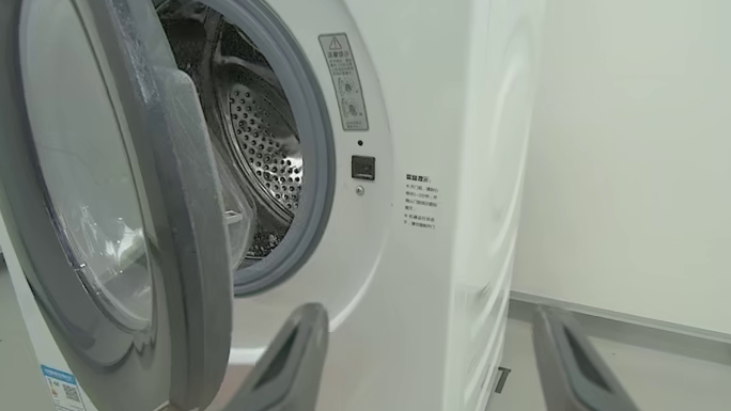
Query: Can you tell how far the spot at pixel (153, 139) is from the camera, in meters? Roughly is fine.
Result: Around 0.28 meters.
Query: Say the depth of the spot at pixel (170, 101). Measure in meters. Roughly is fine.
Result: The depth is 0.28 meters.
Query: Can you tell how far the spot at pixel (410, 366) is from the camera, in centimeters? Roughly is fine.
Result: 47 centimeters or so.
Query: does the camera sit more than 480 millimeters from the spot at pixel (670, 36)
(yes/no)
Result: yes
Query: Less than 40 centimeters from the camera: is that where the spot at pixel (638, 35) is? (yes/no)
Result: no
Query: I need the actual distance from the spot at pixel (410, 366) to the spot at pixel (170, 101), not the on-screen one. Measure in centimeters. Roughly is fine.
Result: Around 31 centimeters.
